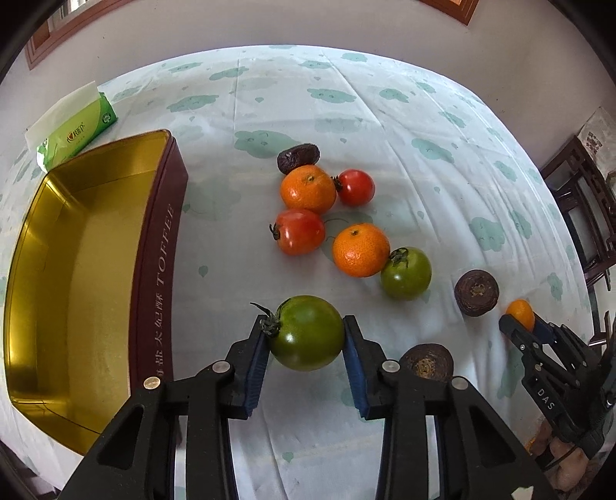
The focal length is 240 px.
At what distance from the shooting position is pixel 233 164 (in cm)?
19.6

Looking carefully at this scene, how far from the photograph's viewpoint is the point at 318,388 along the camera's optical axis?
13.6 centimetres

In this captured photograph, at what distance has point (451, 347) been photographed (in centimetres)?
15.5

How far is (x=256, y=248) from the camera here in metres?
0.168

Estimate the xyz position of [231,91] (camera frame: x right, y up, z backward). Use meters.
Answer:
(-0.101, 0.231, -0.250)

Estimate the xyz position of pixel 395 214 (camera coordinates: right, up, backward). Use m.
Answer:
(0.078, 0.041, -0.196)

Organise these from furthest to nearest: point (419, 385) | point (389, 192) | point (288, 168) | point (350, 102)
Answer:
point (350, 102)
point (389, 192)
point (288, 168)
point (419, 385)

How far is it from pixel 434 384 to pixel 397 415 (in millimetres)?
24

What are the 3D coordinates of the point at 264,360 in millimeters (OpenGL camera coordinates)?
(-19, -44, -98)

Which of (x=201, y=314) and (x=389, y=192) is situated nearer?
(x=201, y=314)

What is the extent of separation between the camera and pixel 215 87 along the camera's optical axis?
254 mm

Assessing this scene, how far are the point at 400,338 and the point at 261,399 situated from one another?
104mm

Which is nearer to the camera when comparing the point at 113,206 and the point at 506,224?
the point at 113,206

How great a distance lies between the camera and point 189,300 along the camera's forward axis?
0.147 meters

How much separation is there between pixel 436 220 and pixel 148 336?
245 millimetres

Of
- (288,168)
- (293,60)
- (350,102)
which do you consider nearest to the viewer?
(288,168)

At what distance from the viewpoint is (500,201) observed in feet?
0.780

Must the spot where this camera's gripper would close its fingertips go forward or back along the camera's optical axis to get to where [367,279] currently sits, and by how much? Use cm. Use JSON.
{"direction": "forward", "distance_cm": 3.8}

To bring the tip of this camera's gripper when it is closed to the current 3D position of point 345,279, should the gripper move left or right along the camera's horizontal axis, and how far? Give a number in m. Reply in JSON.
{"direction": "right", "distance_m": 0.028}

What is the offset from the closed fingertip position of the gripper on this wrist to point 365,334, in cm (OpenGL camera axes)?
(4.0, -1.5, -2.3)

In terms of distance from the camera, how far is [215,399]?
0.201ft

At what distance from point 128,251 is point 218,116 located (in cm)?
18.0

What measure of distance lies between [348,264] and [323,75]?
1.093 ft

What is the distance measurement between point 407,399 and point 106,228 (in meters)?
0.245

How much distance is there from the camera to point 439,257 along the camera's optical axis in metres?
0.185

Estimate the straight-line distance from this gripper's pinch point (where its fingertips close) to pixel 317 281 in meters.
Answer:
0.040

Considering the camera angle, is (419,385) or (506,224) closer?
(419,385)
